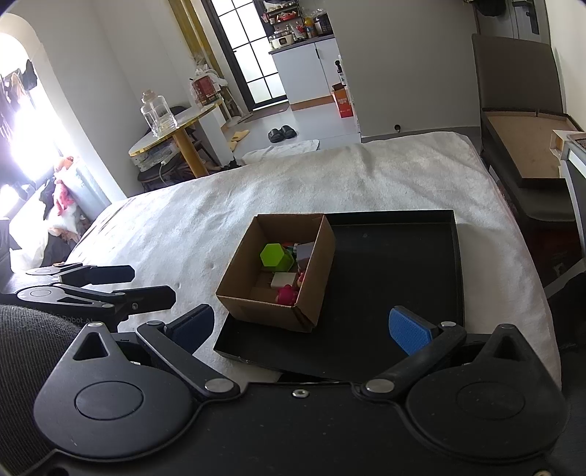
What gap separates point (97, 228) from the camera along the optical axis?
3.807ft

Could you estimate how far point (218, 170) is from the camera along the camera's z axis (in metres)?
1.962

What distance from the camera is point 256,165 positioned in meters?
0.985

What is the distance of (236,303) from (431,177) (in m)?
0.548

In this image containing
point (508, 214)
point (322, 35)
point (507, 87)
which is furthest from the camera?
point (322, 35)

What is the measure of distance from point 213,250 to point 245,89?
3145 millimetres

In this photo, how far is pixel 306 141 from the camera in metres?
2.047

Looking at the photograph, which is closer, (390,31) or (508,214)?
(508,214)

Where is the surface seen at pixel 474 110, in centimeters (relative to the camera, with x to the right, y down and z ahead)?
(114.1, -86.4, 136.6)

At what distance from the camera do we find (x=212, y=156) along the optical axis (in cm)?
198.4

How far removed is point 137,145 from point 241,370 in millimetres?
1263

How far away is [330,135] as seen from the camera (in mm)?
2061

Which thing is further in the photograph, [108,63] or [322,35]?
[322,35]

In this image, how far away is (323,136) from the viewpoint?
2.077 m

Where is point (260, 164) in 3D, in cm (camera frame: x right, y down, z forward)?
(-14.6, -28.5, 97.5)

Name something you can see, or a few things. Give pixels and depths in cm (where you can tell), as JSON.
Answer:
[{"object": "brown cardboard box", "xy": [311, 278], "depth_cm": 42.1}, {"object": "white block", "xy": [284, 280], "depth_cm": 50.4}, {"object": "green hexagonal block", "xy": [273, 255], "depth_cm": 50.6}, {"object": "black tray", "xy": [396, 278], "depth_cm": 45.8}, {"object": "lilac cube", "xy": [305, 252]}]

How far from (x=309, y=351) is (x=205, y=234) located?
0.488 metres

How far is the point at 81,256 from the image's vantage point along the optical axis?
1002mm
